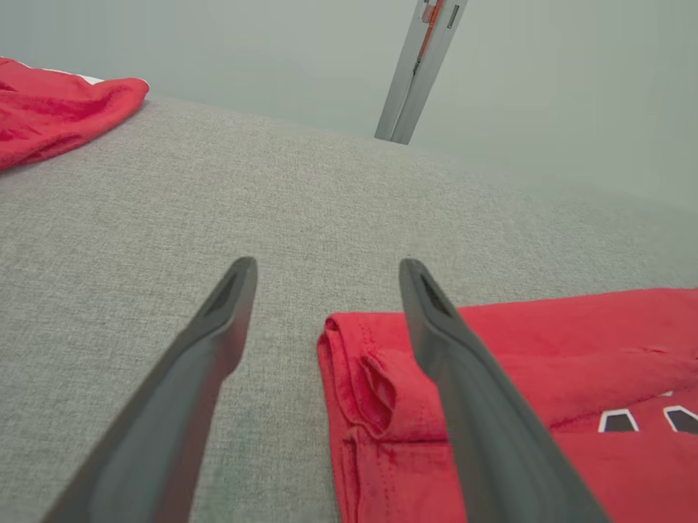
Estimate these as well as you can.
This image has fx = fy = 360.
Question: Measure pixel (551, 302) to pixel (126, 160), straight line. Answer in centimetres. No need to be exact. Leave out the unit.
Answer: 31

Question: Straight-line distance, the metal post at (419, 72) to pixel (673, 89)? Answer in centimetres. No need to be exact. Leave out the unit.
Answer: 51

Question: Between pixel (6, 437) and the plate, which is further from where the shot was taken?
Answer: Not in frame

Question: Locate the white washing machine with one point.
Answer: Not visible

